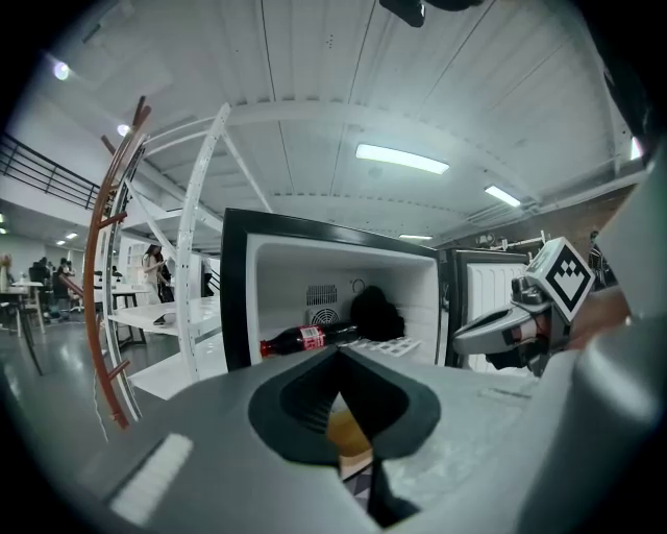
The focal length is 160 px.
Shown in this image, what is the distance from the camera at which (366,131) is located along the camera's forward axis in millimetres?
1509

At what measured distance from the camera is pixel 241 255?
124mm

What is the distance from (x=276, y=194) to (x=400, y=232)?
12.830 ft

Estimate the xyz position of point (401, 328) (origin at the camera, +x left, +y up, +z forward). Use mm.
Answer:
(-171, -153, 368)

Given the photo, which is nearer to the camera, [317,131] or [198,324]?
[198,324]

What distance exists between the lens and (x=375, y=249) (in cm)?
21.5

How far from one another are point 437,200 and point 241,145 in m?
3.806

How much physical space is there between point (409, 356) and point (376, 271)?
25.7 centimetres

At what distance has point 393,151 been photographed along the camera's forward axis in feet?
4.612

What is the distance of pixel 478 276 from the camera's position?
0.991 feet

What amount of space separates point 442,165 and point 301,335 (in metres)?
2.298

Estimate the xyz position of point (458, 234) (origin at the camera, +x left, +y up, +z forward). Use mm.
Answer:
(-3841, 1056, 4099)

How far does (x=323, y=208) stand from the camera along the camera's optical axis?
3.571m

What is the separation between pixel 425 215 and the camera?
3709mm

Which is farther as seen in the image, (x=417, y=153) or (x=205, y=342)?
(x=417, y=153)

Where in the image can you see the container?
(347, 430)

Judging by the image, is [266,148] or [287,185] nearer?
[266,148]

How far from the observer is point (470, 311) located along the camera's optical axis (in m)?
0.285
